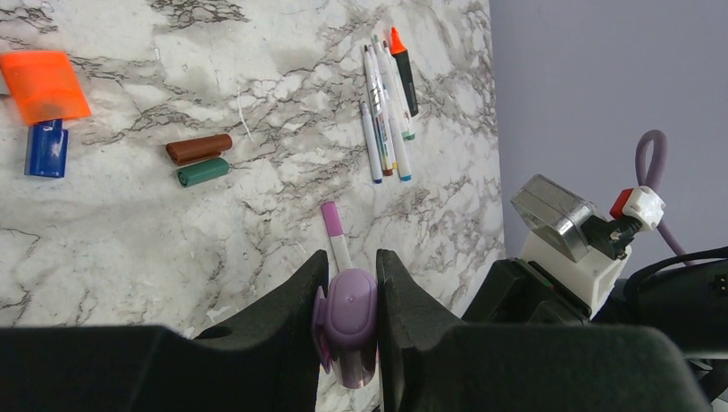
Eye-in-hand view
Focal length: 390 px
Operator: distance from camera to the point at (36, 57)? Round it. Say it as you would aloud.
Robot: eighteen centimetres
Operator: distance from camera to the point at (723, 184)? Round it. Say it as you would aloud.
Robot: fifty-seven centimetres
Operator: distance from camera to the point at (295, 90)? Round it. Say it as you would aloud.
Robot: thirty-two centimetres
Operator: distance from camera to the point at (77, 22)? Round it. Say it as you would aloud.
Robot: twenty centimetres
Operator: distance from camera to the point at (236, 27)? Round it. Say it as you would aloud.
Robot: twenty-eight centimetres
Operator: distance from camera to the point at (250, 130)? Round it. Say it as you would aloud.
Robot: twenty-eight centimetres
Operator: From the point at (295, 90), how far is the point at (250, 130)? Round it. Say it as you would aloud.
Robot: six centimetres
